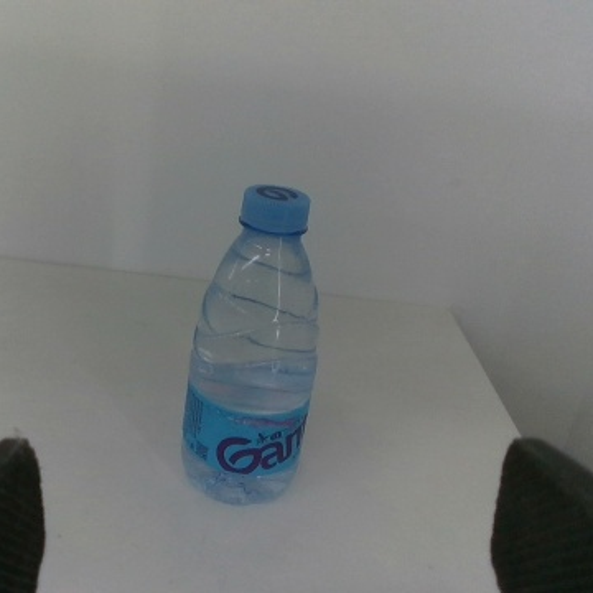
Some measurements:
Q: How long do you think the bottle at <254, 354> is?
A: 16.4 cm
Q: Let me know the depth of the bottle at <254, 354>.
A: 35.4 cm
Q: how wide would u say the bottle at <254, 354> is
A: 6.2 cm
